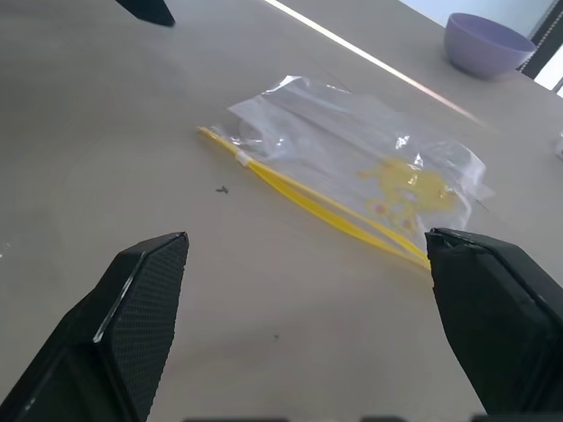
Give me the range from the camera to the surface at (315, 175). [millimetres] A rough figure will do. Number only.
286
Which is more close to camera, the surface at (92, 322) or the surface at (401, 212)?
surface at (92, 322)
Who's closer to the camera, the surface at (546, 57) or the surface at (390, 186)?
surface at (390, 186)
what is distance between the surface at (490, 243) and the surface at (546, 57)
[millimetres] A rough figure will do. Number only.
947
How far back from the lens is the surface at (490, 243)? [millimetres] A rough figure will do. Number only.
77
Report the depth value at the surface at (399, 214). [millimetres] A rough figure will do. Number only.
277
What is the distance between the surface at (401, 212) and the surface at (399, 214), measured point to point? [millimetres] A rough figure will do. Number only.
4
